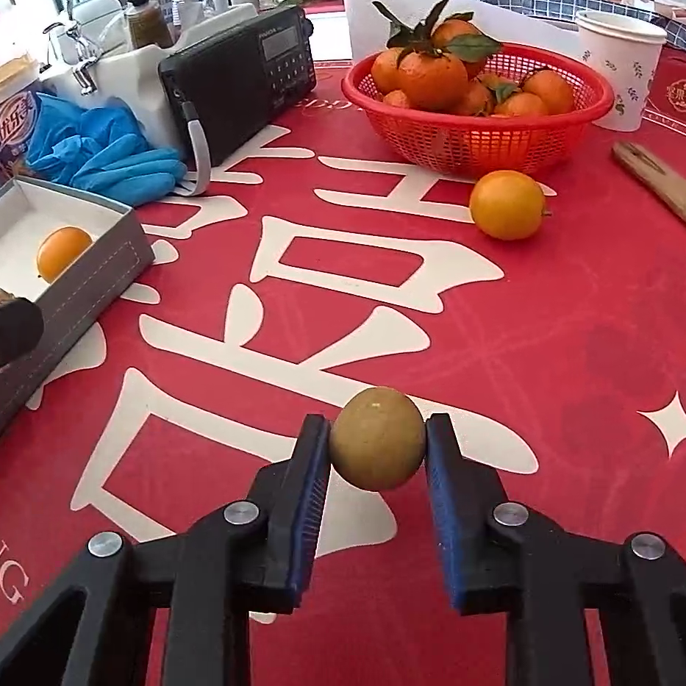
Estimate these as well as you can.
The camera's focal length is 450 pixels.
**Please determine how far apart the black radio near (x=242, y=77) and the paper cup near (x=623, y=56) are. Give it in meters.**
around 0.274 m

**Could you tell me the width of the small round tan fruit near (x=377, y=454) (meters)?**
around 0.024 m

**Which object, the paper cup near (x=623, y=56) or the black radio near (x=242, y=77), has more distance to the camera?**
the black radio

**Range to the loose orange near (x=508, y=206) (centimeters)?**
around 19.3 cm

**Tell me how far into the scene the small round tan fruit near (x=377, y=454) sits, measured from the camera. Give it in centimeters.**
around 10.7 cm

